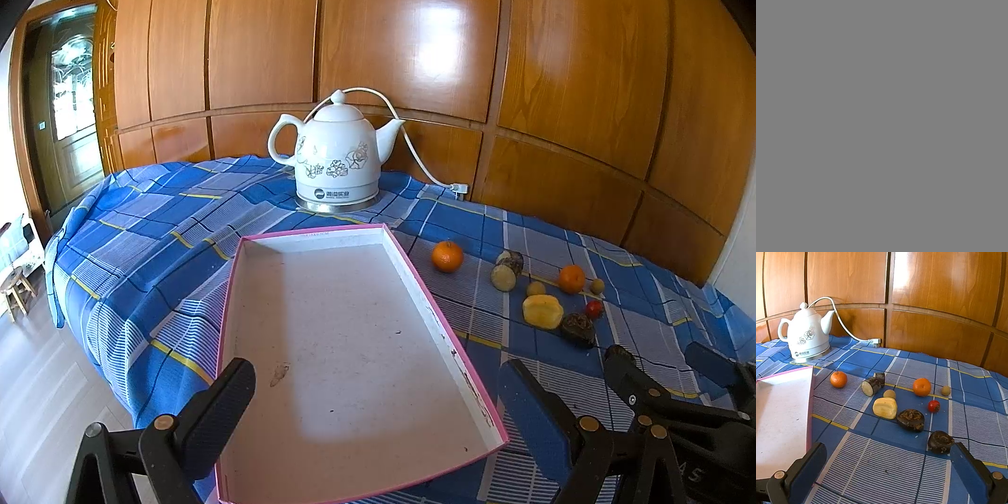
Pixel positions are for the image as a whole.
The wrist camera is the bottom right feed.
Where along the depth axis is the yellow peeled fruit at pixel (x=885, y=408), counting from the camera? Use a full sentence. -> The depth of the yellow peeled fruit at pixel (x=885, y=408) is 27.4 cm.
I need to know which of the plug at pixel (x=876, y=341) and the pink-rimmed white tray at pixel (x=810, y=398) is farther from the camera. Use a full sentence. -> Of the pair the plug at pixel (x=876, y=341) and the pink-rimmed white tray at pixel (x=810, y=398), the one farther out is the plug.
How wide does the yellow peeled fruit at pixel (x=885, y=408) measure? Use a full sentence. -> The real width of the yellow peeled fruit at pixel (x=885, y=408) is roughly 4.8 cm.
how far away is the small red fruit at pixel (x=933, y=405) from the camera in this shot
Use a full sentence. -> The small red fruit at pixel (x=933, y=405) has a depth from the camera of 29.0 cm.
What's the camera depth reading for the white floral electric kettle at pixel (x=807, y=337)? Use a full sentence. -> From the lens, the white floral electric kettle at pixel (x=807, y=337) is about 39.2 cm away.
